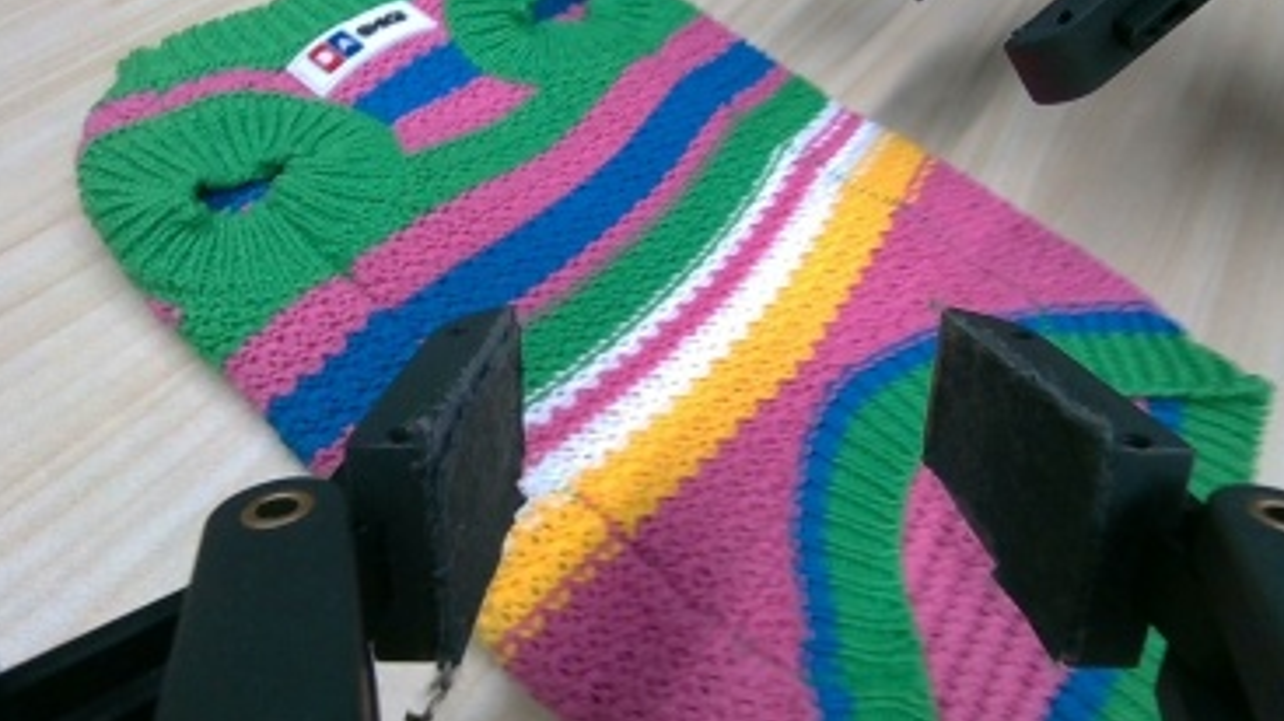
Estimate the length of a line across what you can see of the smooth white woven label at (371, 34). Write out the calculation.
Physical size: about 3.6 cm
Opposite edges: (301, 79), (414, 8)
Apparent size = sqrt((414 - 301)^2 + (79 - 8)^2) = 133 px
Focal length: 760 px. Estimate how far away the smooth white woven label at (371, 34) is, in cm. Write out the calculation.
Depth = focal length * physical size / apparent size = 760 * 3.6 / 133 = 20.6 cm
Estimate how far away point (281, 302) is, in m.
0.15
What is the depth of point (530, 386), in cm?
15.2
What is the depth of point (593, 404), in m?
0.15
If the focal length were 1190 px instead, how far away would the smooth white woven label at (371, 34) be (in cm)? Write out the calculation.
Depth = focal length * physical size / apparent size = 1190 * 3.6 / 133 = 32.2 cm
